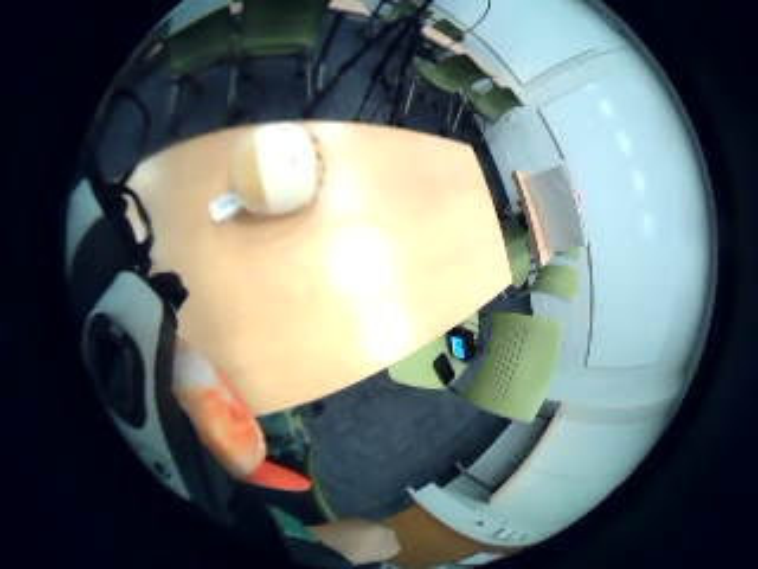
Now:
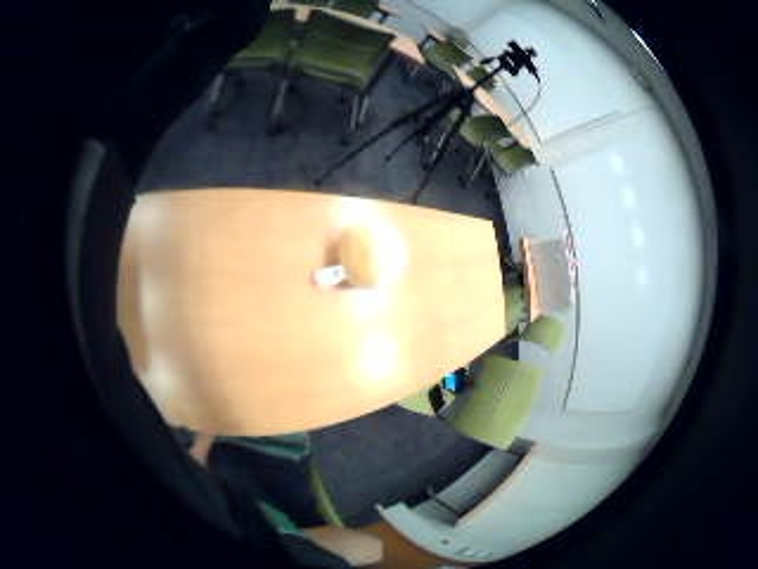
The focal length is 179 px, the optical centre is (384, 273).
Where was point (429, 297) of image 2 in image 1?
[389, 225]
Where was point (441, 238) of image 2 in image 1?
[399, 157]
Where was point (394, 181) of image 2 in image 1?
hidden
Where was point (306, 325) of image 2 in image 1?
[218, 271]
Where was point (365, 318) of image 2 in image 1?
[292, 255]
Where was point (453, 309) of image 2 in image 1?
[430, 241]
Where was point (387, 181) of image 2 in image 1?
hidden
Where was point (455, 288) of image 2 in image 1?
[429, 214]
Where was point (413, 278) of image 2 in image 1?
[360, 201]
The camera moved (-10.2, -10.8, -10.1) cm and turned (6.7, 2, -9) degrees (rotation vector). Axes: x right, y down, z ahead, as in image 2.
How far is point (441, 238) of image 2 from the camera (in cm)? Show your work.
In image 1: (399, 157)
Lens distortion: too large to triangulate
Estimated depth ≈ 47.5 cm
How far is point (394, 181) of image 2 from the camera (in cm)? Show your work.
In image 1: hidden, so can't triangulate
Estimated depth ≈ 126.2 cm
